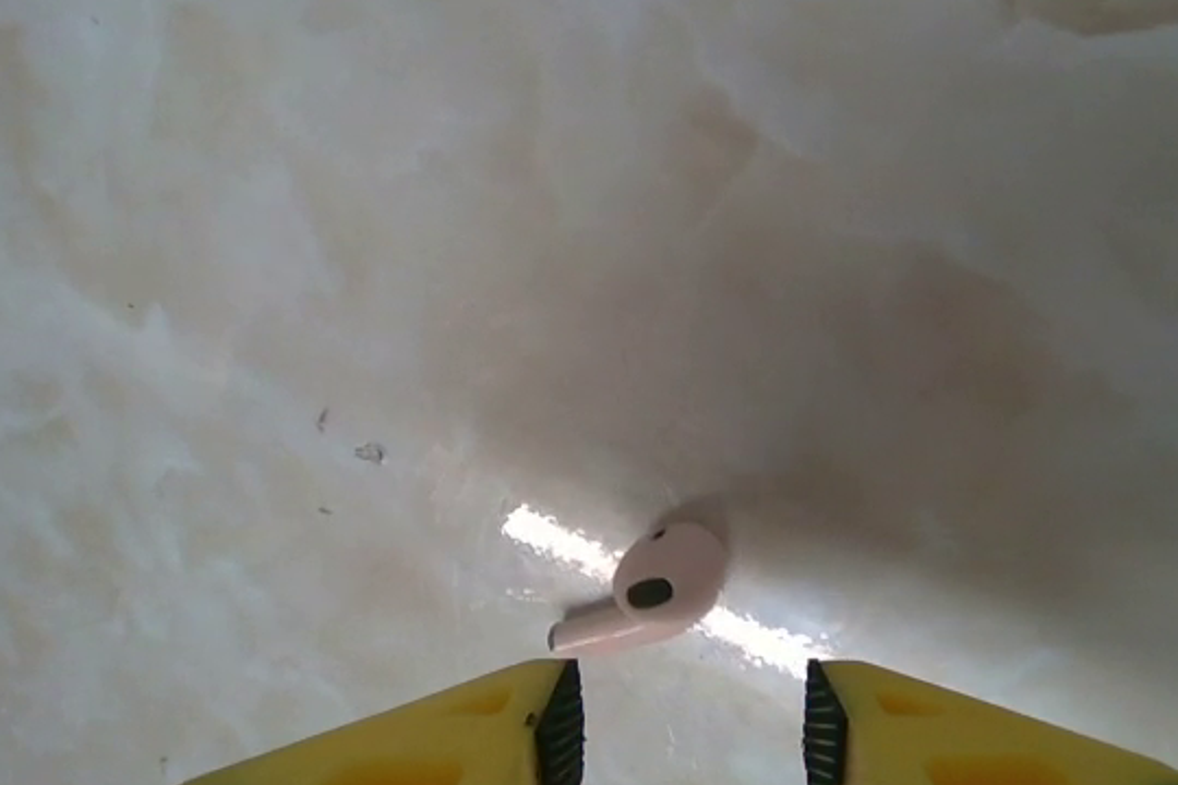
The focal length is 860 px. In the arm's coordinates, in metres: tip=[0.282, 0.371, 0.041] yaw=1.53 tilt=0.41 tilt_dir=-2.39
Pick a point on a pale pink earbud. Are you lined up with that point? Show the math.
Pale pink earbud: at (644, 592)
Where the gripper would land: (755, 593)
Gap right in the image ≈ -0.011 m
Gap up in the image ≈ 0.005 m
Image right, in the arm's axes = (cos(yaw), sin(yaw)) = (cos(1.53), sin(1.53)) = (0.041, 0.999)
Image up, in the arm's axes = (-sin(yaw), cos(yaw)) = (-0.999, 0.041)
Move = gap right × image right + gap up × image up = -0.011 × (0.041, 0.999) + 0.005 × (-0.999, 0.041) = (-0.005, -0.011) m
Goal = tip + move = (0.282, 0.371) + (-0.005, -0.011) = (0.277, 0.360) m
Distance to move = √((-0.005)² + (-0.011)²) = 0.012 m
Lined up (within 0.02 m)? 0.012 < 0.02, so yes
